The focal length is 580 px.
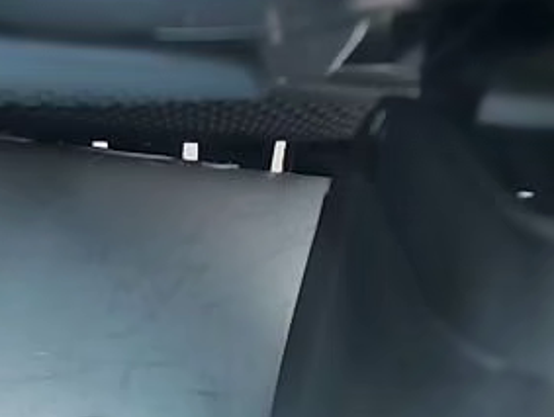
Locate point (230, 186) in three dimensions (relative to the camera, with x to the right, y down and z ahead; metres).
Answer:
(-0.007, -0.003, 0.085)

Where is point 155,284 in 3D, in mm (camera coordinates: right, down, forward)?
(-16, 10, 75)

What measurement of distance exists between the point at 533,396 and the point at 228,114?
0.047 m

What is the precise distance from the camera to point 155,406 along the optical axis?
0.071 meters

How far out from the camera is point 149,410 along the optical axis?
71 mm

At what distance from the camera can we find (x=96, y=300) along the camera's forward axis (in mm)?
72

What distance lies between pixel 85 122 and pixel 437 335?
54 millimetres

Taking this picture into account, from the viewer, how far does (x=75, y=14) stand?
4.9cm

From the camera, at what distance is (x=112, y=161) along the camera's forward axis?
84 mm

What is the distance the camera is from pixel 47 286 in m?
0.071

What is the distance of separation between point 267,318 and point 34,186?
0.118ft

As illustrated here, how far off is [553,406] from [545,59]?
0.085ft

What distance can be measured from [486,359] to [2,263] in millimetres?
56

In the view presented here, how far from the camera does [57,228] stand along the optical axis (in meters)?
0.074

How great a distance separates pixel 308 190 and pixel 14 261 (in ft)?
0.141

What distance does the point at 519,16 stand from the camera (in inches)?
2.00

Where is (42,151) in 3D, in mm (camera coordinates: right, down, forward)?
(-33, -8, 81)

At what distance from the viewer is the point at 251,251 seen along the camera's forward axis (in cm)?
8.0
